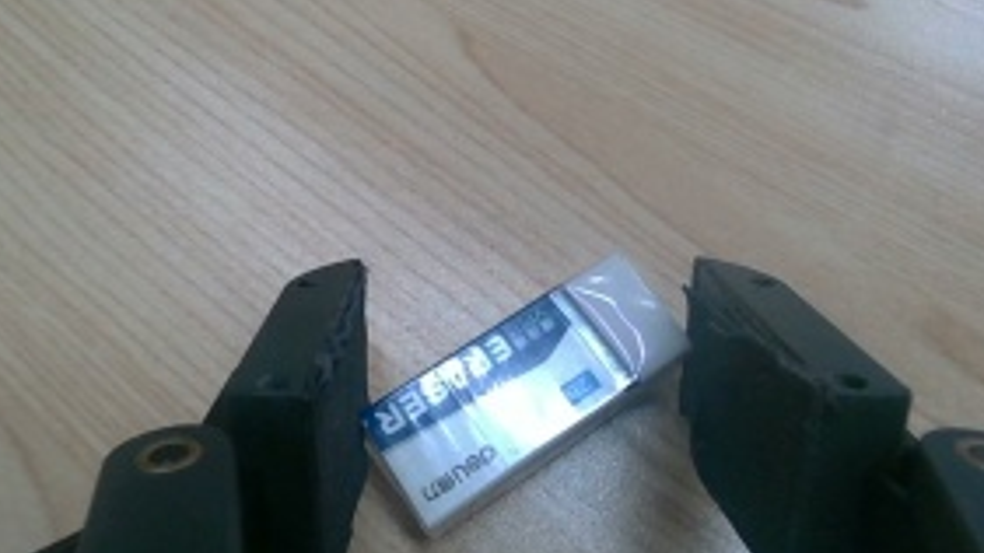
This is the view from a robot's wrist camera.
To grasp the boxed eraser, the gripper must open about 0.6 in.
The physical length of the boxed eraser comes to roughly 1.5 in.
The boxed eraser has a depth from the camera of 3.5 in.
